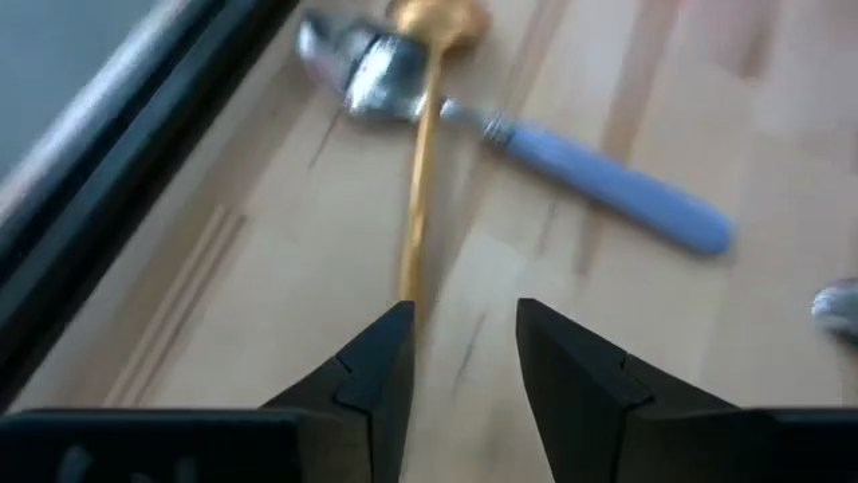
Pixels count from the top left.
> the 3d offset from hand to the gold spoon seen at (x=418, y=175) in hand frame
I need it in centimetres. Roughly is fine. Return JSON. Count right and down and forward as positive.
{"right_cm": -1, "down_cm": -3, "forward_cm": 4}
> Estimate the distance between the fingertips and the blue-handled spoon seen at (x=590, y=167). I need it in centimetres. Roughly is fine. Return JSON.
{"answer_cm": 7}
